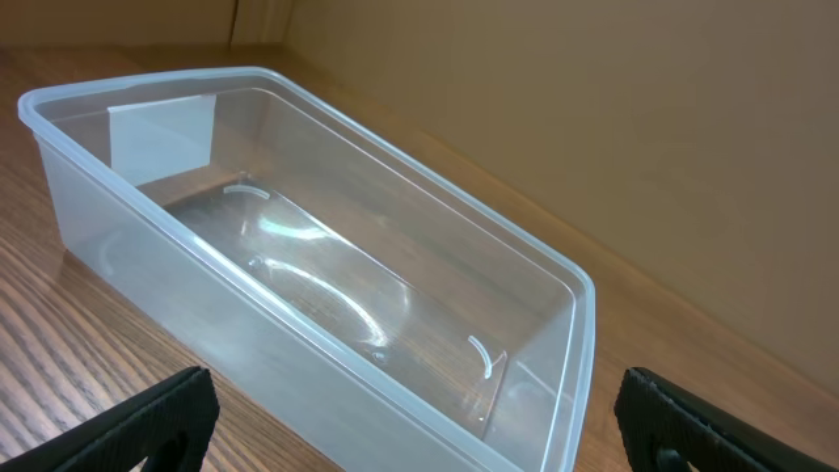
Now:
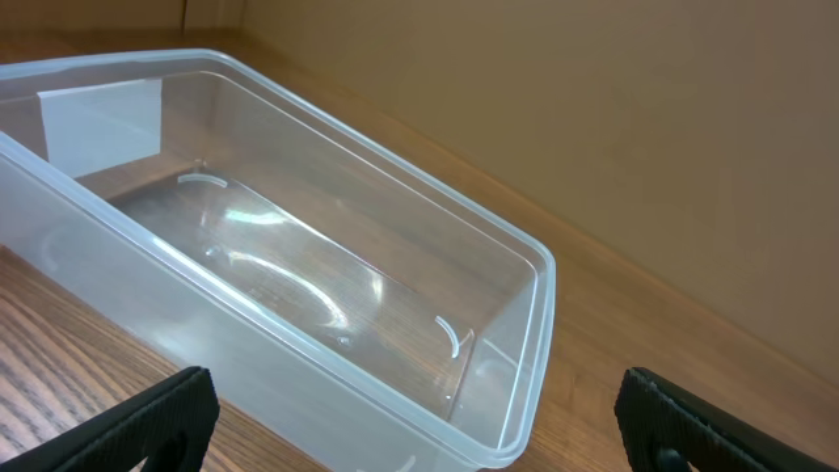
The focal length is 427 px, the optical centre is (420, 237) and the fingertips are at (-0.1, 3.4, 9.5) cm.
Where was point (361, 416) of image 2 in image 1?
[402, 435]
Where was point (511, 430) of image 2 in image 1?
[554, 459]
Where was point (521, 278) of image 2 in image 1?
[557, 302]
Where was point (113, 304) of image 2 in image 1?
[163, 311]
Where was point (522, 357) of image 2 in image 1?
[562, 383]
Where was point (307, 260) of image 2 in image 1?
[344, 273]
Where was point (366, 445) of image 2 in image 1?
[403, 463]
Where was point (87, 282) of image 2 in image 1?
[141, 288]
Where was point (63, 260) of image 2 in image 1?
[119, 265]
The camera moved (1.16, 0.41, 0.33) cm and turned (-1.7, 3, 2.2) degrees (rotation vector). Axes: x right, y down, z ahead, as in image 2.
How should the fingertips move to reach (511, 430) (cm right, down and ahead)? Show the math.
Match in image 1: (554, 459)
Lens distortion: small
Corrected for the turn = (554, 459) rotated by (1.7, -3, -2.2) degrees = (536, 435)
Disparity in x = 536 − 511 = 25 px
Pixels from centre = 536 − 420 = 116 px
Depth = (focal length × move right − pixels from centre × move ahead) ÷ disparity = (427 × 1.16 − 116 × 0.33) ÷ 25 = (495.32 − 38.28) ÷ 25 = 457.04 ÷ 25 = 18.3 cm
Right of the camera = (x − centre x) × depth ÷ focal length = (511 − 420) × 18.3 ÷ 427 = 3.9 cm
Down from the camera = (y − centre y) × depth ÷ focal length = (430 − 237) × 18.3 ÷ 427 = 8.3 cm
From the fingertips = (right, down, depth) − fingertips = (3.9, 8.3, 18.3) − (-0.1, 3.4, 9.5) = (4.0, 4.9, 8.8) cm
Is that point where the fingertips would close? no
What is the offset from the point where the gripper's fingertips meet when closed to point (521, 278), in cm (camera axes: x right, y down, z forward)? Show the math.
Match in image 1: (557, 302)
Lens distortion: small, but the parallax is too slight for a reliable depth
Estimated depth ≈ 32.4 cm
Right of the camera = (x − centre x) × depth ÷ focal length = (521 − 420) × 32.4 ÷ 427 = 7.7 cm
Down from the camera = (y − centre y) × depth ÷ focal length = (278 − 237) × 32.4 ÷ 427 = 3.1 cm
From the fingertips = (right, down, depth) − fingertips = (7.7, 3.1, 32.4) − (-0.1, 3.4, 9.5) = (7.8, -0.3, 22.9) cm
Is that point where the fingertips would close? no
